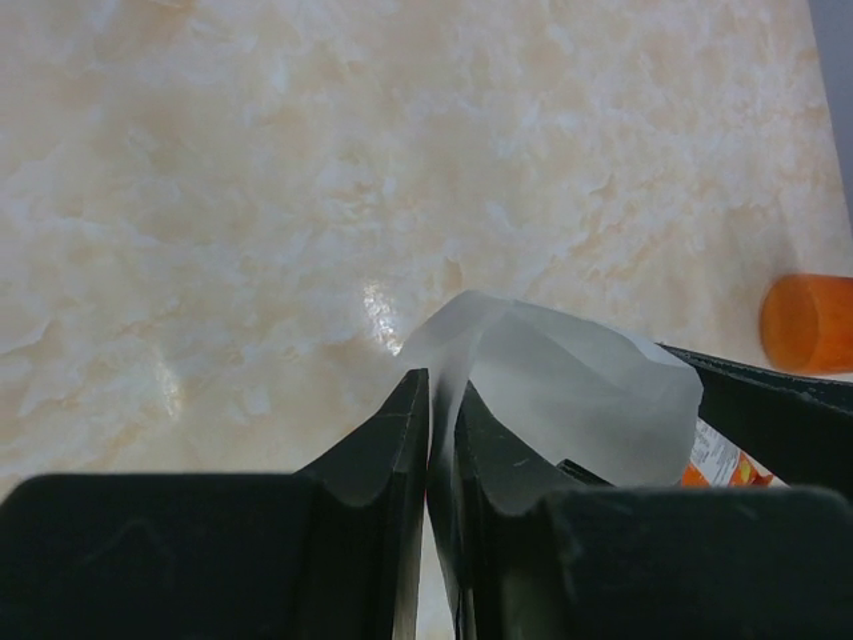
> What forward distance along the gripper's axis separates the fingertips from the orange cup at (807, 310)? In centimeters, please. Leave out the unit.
19.5
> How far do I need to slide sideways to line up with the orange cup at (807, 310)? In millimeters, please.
297 right
